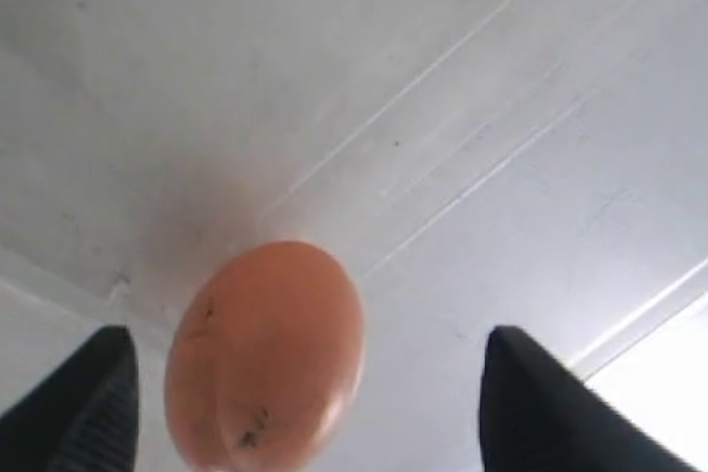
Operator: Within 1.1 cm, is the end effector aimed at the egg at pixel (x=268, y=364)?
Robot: no
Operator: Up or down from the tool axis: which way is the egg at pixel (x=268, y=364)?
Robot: down
